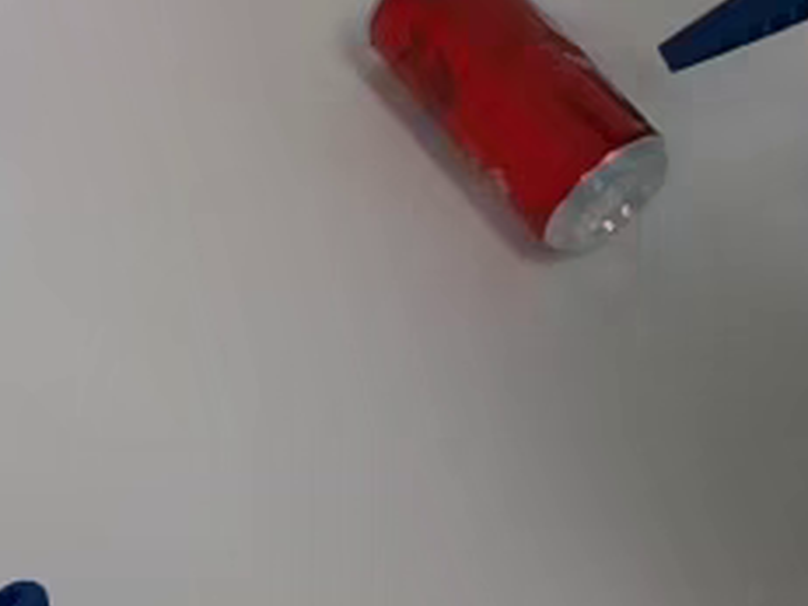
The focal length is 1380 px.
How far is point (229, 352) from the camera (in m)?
0.41
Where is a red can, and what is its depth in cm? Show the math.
Pixel: (494, 78)
Edges: (459, 149), (571, 44)
Apparent span = √((571 - 459)² + (149 - 44)²) = 154 px
Physical span ≈ 5.1 cm
Distance from the camera = focal length × physical span / apparent span = 1380 × 5.1 / 154 = 45.7 cm
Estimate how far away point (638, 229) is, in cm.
49.2
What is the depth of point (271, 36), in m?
0.49
